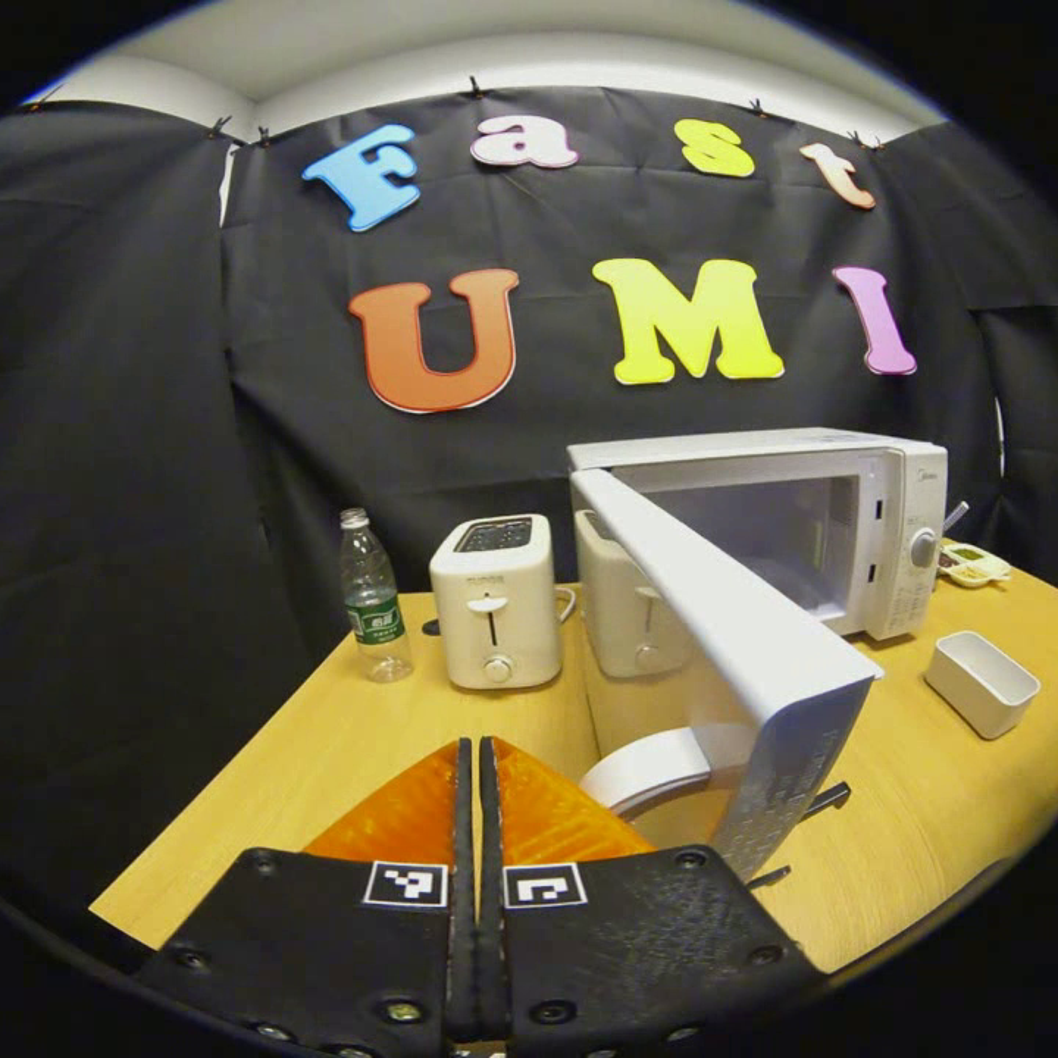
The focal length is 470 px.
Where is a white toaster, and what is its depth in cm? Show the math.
Location: (490, 567)
Edges: (437, 609), (554, 597)
Size in pixels = √((554 − 437)² + (609 − 597)²) = 118 px
True size ≈ 11.6 cm
Depth = focal length × true size ÷ size in pixels = 470 × 11.6 ÷ 118 = 46.2 cm
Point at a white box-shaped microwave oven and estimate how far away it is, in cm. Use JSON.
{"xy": [817, 501], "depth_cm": 45.7}
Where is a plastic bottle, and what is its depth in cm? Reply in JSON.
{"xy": [372, 607], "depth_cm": 49.0}
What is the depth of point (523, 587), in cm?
44.2
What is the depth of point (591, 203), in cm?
70.2
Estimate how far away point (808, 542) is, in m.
0.49
